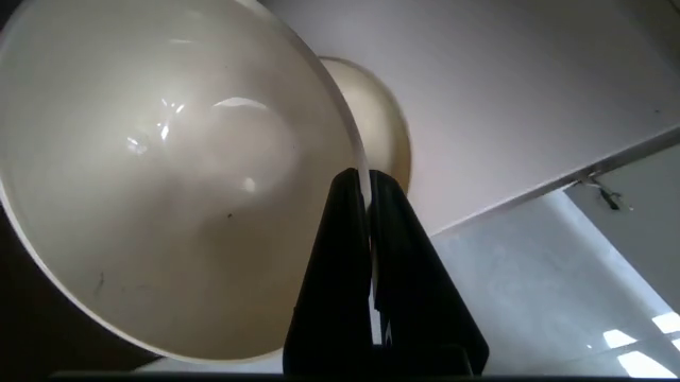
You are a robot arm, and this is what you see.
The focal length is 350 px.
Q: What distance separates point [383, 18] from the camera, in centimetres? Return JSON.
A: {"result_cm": 24.4}
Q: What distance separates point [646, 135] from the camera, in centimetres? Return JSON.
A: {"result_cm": 18.7}
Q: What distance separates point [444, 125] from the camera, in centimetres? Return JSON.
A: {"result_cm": 22.2}
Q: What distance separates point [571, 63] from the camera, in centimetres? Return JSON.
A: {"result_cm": 20.1}
